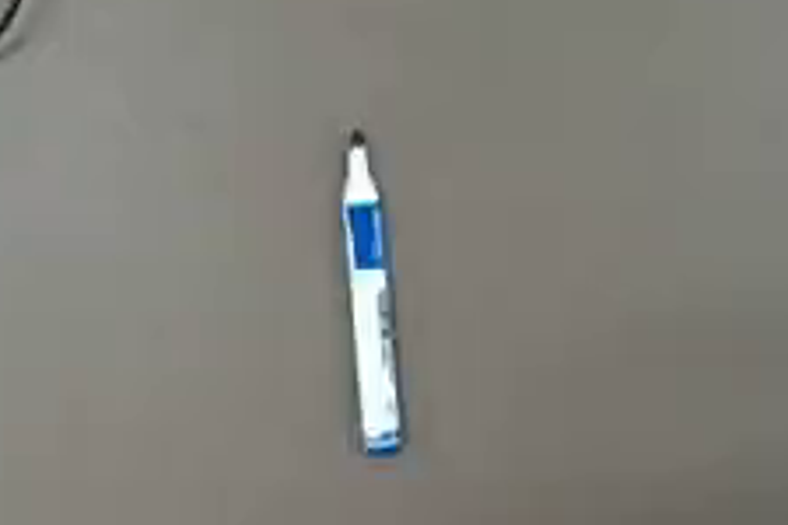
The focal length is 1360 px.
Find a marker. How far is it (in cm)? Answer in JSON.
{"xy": [365, 211], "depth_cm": 57.0}
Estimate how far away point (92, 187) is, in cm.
58.6
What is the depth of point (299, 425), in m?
0.592
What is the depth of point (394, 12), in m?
0.570
